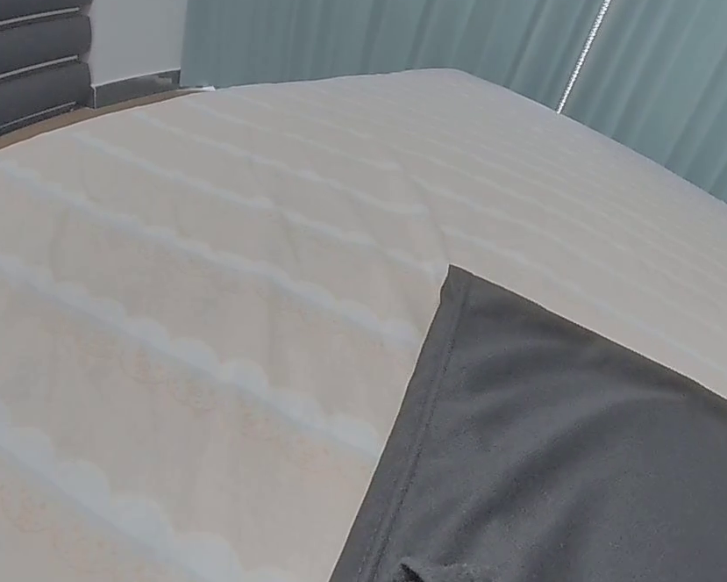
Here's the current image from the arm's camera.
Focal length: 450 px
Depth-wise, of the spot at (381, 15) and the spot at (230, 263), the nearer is the spot at (230, 263).
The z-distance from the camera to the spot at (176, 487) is 158 mm.
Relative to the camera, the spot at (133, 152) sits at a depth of 396 mm.
